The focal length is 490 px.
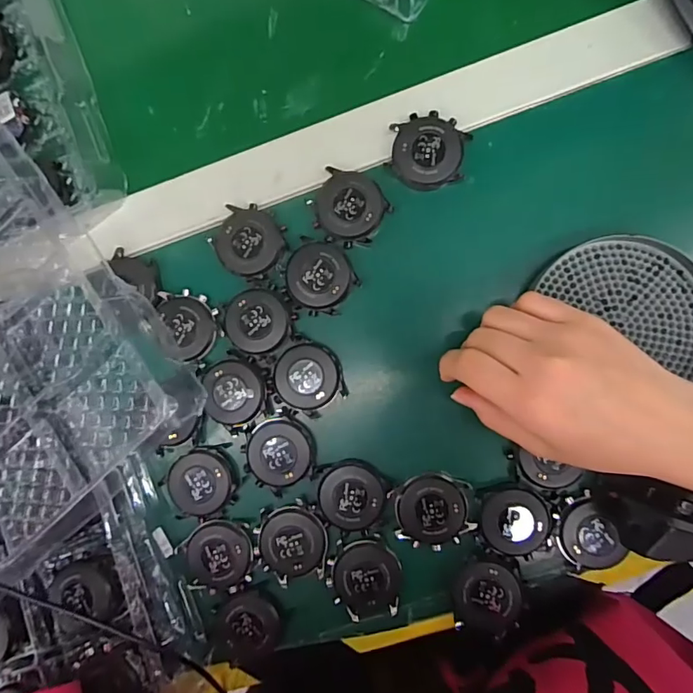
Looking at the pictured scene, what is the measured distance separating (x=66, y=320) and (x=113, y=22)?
0.719 ft

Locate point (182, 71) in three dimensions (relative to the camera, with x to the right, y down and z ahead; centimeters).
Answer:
(-11.6, -19.4, 34.6)

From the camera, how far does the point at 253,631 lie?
12.63 inches

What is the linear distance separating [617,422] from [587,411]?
0.053 feet

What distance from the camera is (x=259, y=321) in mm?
323

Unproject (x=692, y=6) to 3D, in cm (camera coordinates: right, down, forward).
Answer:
(20.5, -20.2, 29.2)

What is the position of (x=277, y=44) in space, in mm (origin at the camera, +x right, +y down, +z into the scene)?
(-48, -211, 342)

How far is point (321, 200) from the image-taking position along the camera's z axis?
12.72 inches

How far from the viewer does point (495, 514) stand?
12.21 inches

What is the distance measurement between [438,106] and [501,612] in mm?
323

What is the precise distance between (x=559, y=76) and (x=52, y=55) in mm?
338

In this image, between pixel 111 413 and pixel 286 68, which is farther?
pixel 286 68

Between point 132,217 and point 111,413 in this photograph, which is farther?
point 132,217

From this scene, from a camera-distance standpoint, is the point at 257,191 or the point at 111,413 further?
the point at 257,191

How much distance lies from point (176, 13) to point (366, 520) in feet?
1.225

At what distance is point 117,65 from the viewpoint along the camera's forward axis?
34.4cm

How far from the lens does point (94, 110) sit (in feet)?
1.116

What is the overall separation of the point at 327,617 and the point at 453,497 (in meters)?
0.117

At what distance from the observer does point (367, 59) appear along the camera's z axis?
337mm

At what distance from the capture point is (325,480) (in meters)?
0.321

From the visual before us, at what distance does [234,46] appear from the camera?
1.130ft
